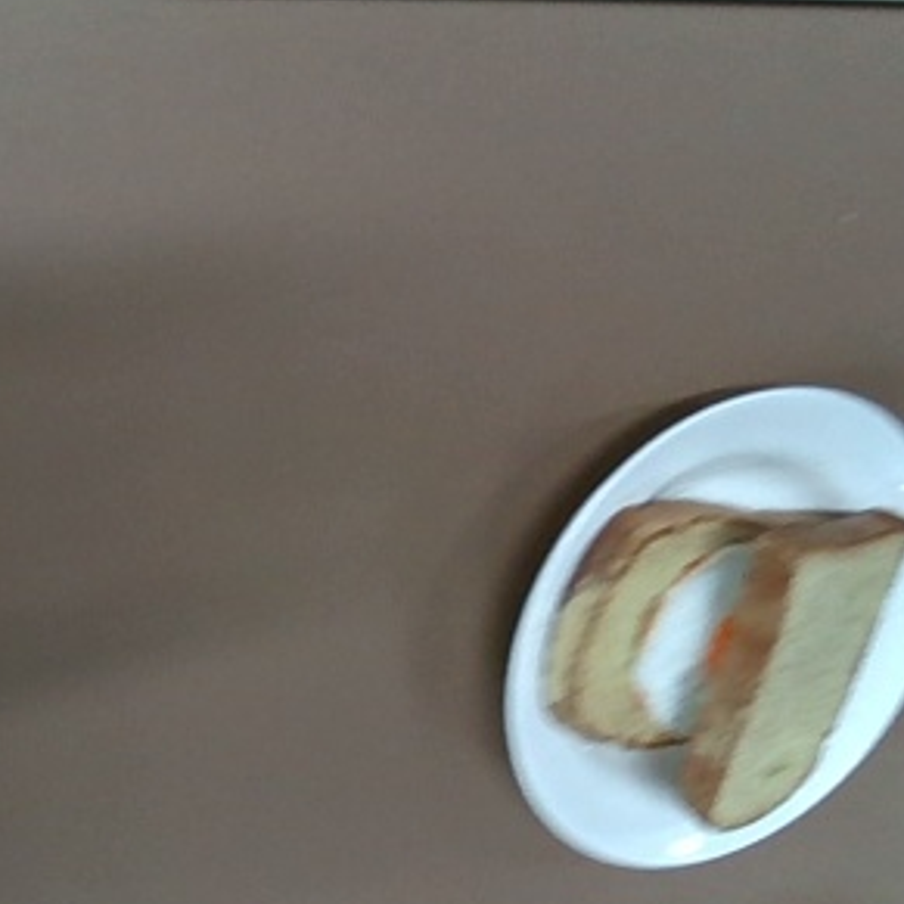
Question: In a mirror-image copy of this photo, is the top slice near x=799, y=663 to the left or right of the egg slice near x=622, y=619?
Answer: left

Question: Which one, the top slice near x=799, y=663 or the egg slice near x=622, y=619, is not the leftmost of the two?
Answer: the top slice

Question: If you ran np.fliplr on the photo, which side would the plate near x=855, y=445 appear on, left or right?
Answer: left

